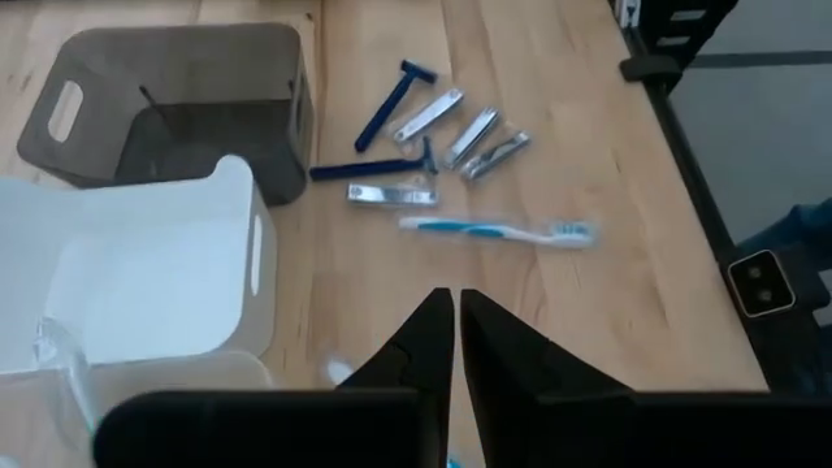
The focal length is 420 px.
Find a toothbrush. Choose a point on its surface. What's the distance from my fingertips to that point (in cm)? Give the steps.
Where the fingertips would meet: at (458, 311), depth ≈ 11.0 cm
Toothbrush: at (573, 234), depth ≈ 34.5 cm
Ahead = object depth - fingertip depth = 34.5 - 11.0 = 23.5 cm
Right of the fingertips ≈ 11.7 cm
Down from the fingertips ≈ -2.2 cm
Distance = √(ahead² + right² + down²) = √(23.5² + 11.7² + (-2.2)²) = 26.3 cm
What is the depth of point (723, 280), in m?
0.329
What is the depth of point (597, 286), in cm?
32.7
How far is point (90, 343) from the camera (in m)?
0.303
